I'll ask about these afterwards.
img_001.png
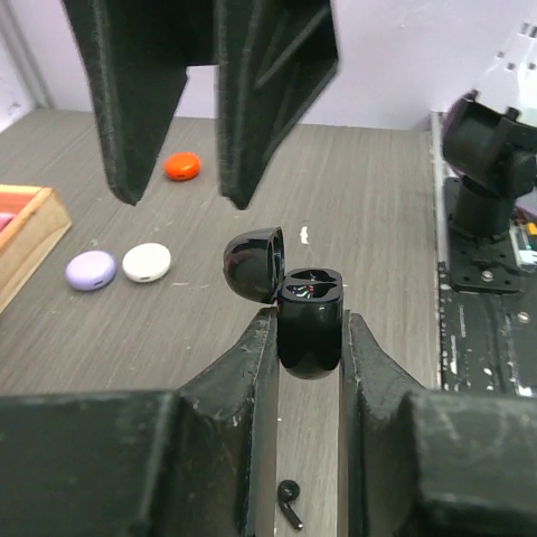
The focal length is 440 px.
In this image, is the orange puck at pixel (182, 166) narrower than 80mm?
Yes
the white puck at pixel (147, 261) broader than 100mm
No
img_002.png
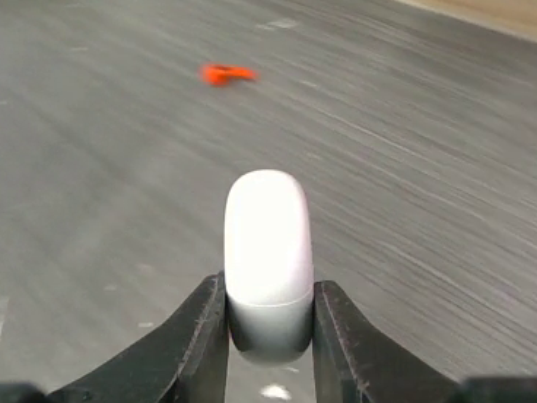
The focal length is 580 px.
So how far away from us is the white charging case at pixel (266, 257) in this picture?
130mm
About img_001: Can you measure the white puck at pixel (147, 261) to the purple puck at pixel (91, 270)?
56mm
